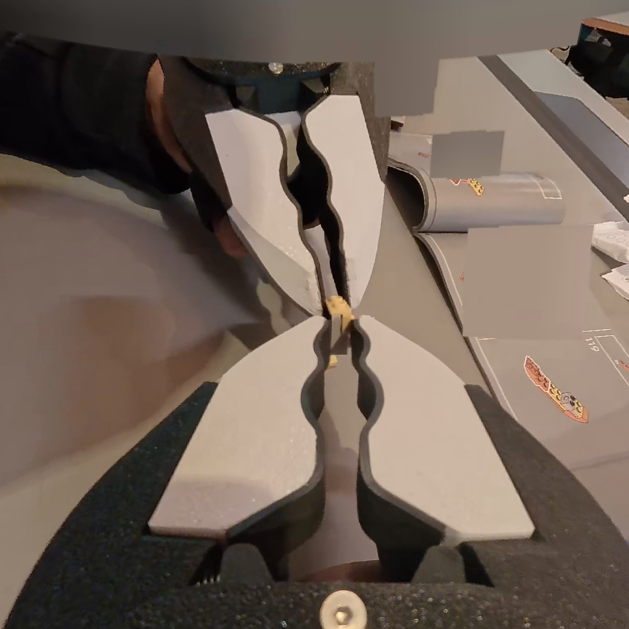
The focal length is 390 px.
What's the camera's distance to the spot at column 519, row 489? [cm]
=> 6.5
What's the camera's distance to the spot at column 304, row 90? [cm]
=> 17.7
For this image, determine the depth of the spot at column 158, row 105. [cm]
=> 22.7
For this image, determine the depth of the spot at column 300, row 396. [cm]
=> 9.0
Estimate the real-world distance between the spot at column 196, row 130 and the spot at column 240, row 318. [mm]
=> 99
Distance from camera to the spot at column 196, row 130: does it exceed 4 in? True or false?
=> true
